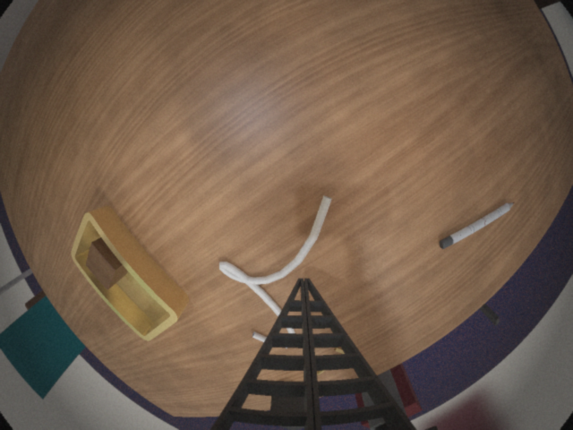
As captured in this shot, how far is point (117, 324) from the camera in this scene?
227mm

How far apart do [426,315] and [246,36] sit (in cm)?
34.5

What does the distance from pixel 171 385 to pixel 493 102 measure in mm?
628

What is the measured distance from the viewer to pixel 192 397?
27.3cm

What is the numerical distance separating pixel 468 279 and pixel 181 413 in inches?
24.50

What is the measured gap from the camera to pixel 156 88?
5.72 inches

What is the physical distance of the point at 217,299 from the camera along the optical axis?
20.0cm

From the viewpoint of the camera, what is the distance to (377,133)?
15.4cm

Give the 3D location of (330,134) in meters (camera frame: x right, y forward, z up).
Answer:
(0.034, 0.156, 0.062)

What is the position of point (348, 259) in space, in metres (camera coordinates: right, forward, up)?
(0.055, 0.184, -0.039)

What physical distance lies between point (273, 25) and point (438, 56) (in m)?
0.154

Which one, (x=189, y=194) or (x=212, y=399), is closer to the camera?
(x=189, y=194)

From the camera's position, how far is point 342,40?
133 millimetres

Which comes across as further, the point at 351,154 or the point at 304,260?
the point at 304,260

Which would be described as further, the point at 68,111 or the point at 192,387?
the point at 192,387

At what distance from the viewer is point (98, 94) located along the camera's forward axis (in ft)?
0.469

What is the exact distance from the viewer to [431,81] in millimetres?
137
